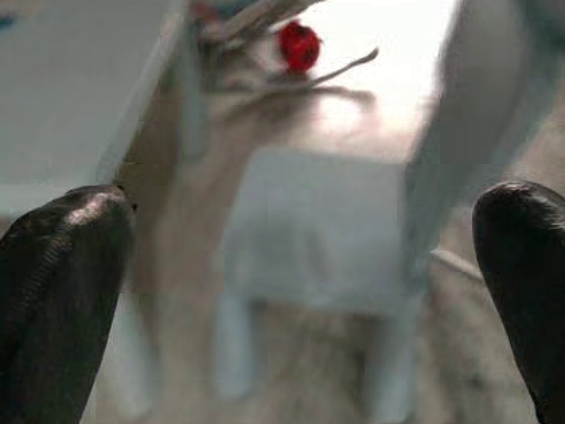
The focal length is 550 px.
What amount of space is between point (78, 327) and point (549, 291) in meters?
0.067

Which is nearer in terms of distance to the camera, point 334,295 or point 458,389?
point 334,295

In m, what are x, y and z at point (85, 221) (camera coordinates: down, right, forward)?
(0.001, -0.029, 0.079)

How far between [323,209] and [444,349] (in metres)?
0.355

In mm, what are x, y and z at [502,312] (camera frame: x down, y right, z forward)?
(18, 38, 96)

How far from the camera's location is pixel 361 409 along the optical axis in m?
0.873

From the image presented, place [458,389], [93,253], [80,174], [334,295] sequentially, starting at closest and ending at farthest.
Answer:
[93,253] < [80,174] < [334,295] < [458,389]

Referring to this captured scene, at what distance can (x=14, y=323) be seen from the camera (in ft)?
0.202

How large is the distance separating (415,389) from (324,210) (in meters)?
0.339

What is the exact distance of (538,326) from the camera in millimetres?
82

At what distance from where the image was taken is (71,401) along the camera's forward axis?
0.078m

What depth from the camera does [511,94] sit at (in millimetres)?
440

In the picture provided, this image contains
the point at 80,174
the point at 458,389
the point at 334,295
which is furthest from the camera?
the point at 458,389

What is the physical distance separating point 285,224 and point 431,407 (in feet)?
1.253

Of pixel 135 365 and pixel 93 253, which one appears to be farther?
pixel 135 365

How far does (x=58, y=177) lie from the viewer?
0.562 meters

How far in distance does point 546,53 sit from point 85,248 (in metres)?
0.416

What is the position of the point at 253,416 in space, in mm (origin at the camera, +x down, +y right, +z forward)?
(316, -45, 858)

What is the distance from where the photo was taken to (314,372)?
0.914 m

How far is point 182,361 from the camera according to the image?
92.1 centimetres

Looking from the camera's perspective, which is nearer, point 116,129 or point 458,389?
point 116,129

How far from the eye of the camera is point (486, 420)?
34.07 inches

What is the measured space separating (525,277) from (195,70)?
1184mm
